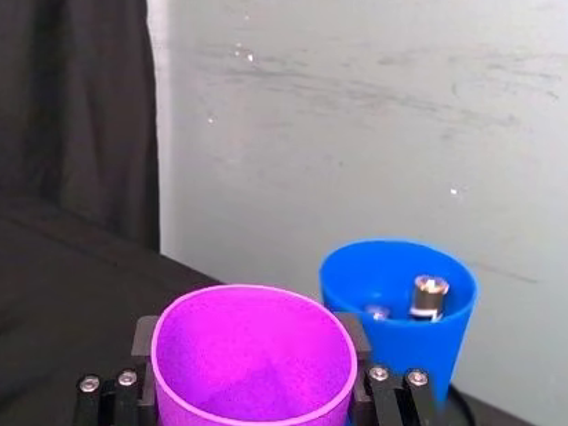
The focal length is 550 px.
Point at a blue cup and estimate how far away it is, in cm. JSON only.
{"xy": [371, 272], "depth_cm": 25.8}
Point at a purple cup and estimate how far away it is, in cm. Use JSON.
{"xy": [255, 368], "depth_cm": 16.5}
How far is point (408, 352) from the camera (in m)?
0.20
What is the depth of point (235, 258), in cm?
97.0
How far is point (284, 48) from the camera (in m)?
0.79
